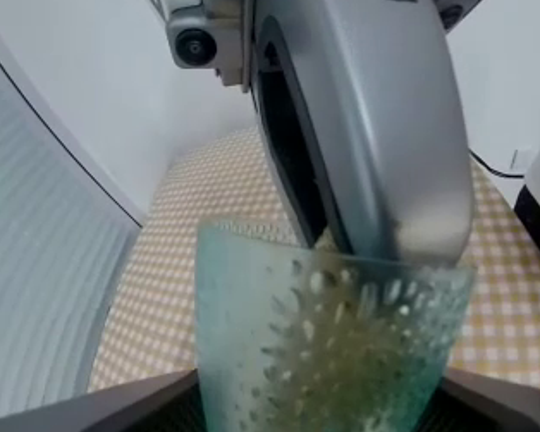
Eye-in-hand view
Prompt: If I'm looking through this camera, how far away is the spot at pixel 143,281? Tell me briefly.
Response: It's about 15.7 in away.

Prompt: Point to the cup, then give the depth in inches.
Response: 315,374, 1.6 in

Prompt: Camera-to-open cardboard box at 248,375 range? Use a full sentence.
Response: This image doesn't seem to have an open cardboard box in it.

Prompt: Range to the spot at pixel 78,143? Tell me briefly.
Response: 16.8 in from the camera.

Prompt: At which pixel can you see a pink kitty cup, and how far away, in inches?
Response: I can't tell, because I don't see any pink kitty cup.

